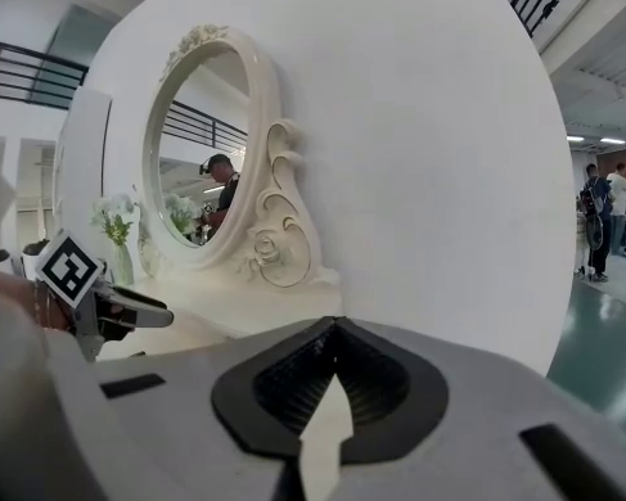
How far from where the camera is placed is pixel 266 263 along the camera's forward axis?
0.368 m

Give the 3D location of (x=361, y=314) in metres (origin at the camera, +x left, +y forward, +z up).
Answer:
(-0.098, 0.386, -0.133)

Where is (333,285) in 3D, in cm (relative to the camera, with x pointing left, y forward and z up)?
(-3.6, 34.7, -6.4)

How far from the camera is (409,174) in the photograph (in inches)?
12.05

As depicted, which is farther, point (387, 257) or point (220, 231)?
point (220, 231)

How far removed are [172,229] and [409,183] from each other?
0.648 metres

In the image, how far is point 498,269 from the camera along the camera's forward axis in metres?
0.277

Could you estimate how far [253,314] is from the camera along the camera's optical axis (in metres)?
0.318

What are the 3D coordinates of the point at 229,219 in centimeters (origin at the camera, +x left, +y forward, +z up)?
(17.2, 38.2, 6.1)

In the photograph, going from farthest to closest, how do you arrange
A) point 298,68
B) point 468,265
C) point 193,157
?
point 193,157, point 298,68, point 468,265

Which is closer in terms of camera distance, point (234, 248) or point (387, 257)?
point (387, 257)

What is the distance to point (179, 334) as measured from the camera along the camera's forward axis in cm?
41.1

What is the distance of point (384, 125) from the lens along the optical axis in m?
0.301

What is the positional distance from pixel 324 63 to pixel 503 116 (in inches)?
15.58

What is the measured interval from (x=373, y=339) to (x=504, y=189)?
391 millimetres

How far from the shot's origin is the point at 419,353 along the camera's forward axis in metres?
0.068

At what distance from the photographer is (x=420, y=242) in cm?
32.2

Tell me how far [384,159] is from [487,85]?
0.282 meters

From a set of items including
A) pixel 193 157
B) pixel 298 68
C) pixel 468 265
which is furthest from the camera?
pixel 193 157

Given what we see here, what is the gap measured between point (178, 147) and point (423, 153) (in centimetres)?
69.6

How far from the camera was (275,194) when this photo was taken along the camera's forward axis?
33.9cm

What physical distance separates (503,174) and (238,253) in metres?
0.557

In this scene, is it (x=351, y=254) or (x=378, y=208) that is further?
(x=351, y=254)
